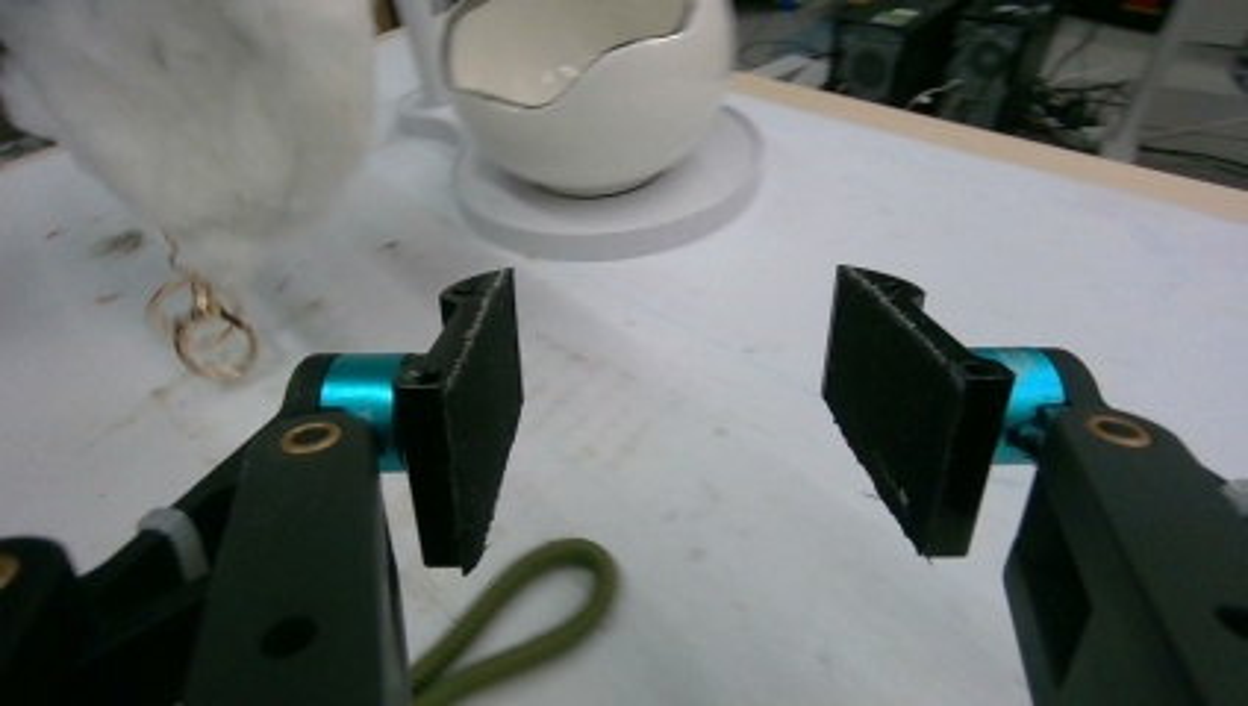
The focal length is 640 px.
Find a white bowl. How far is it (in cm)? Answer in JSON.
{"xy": [587, 80], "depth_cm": 24.5}
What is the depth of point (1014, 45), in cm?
135.5
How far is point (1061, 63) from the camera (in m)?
1.91
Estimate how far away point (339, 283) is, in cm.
30.0
